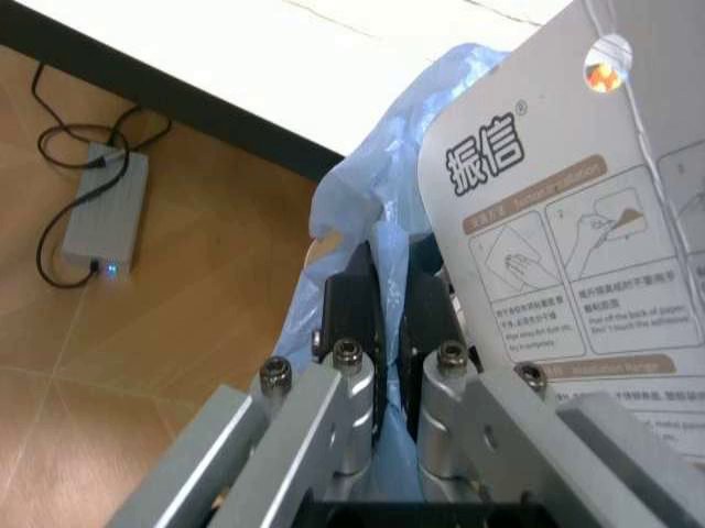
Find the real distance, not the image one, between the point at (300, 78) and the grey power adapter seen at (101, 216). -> Around 853 mm
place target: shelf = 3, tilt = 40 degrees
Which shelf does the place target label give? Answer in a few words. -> Shelf 3
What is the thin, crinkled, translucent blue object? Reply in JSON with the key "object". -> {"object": "plastic bag"}
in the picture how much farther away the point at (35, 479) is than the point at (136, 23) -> Around 481 mm
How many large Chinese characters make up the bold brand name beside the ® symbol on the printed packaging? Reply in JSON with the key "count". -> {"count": 2}
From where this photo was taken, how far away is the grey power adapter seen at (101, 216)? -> Around 877 mm
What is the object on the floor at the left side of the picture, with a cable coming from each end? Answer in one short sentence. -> It is a power adapter.
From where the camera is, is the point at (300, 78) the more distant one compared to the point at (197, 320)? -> No
